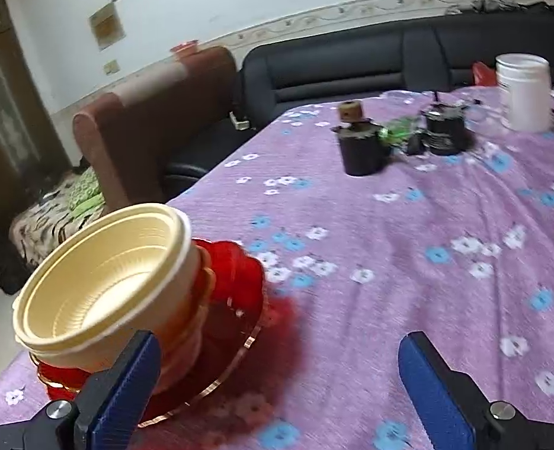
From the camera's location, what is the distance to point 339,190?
0.442m

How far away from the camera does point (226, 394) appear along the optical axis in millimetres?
243

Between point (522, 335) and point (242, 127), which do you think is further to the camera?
point (242, 127)

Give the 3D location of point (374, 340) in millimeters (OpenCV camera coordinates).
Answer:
(71, 84, 250)

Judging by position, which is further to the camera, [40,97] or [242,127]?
[40,97]

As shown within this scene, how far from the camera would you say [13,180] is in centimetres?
261.1

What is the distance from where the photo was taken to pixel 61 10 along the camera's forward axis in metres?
2.195

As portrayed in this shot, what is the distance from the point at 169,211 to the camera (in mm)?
255

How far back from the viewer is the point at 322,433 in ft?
0.652

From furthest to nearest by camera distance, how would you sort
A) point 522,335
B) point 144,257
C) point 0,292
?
1. point 0,292
2. point 144,257
3. point 522,335

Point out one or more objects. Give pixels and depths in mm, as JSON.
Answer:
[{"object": "bowls", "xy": [101, 289], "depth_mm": 285}, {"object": "red plates", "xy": [231, 301], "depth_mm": 257}]

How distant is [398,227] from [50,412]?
1.108 ft

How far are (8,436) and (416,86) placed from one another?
61.60 inches

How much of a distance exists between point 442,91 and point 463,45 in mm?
230

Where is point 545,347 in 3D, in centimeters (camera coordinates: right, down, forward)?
(18.6, 8.3, 19.1)

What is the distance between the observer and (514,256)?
0.874ft

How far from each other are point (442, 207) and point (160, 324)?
0.297 m

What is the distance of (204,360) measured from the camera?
0.714 ft
